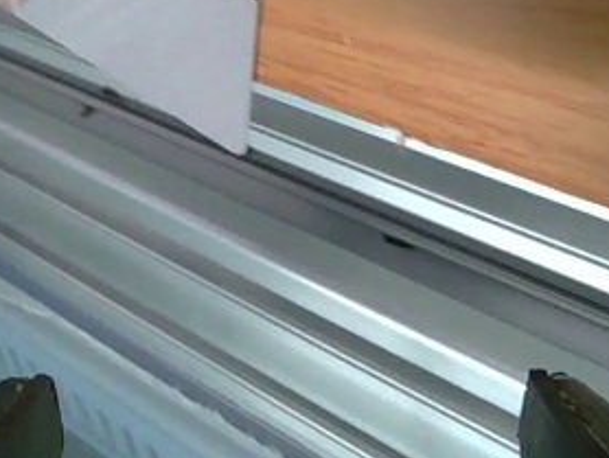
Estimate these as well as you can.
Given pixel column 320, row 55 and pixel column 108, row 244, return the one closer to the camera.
pixel column 320, row 55
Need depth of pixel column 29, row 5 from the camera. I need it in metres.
0.174 m
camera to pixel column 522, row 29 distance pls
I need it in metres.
0.108 m
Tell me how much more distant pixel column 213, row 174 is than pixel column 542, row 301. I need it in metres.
0.032 m
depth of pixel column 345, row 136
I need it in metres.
0.159 m
